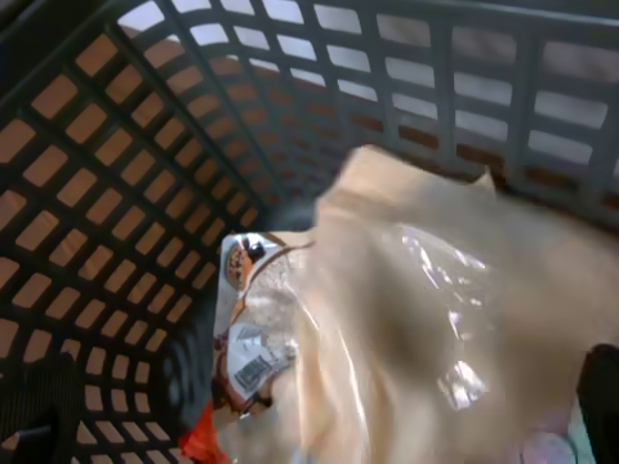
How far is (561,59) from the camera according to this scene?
0.141 meters

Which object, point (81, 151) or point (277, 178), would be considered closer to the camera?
point (81, 151)

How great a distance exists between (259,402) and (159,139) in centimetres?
19.3

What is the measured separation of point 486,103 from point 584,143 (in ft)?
0.142

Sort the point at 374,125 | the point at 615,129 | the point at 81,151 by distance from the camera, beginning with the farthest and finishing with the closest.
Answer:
the point at 81,151, the point at 374,125, the point at 615,129

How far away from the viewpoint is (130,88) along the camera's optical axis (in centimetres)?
27.8

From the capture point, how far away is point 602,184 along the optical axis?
0.172 metres

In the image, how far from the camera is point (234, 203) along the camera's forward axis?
0.377 meters

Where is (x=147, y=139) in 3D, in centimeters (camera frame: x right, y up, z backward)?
(-11.2, 6.4, -29.9)

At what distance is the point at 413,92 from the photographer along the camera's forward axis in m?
0.204

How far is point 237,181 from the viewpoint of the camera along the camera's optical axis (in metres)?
0.373

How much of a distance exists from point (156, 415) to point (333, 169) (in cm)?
23.7

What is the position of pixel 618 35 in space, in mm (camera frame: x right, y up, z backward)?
(96, 61, -123)

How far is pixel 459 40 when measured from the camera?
16.3cm

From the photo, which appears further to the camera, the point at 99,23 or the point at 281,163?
the point at 281,163

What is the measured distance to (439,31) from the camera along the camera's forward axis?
16.5cm

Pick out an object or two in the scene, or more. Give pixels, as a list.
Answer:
- pale packet (445, 297)

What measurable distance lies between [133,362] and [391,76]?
0.294 m
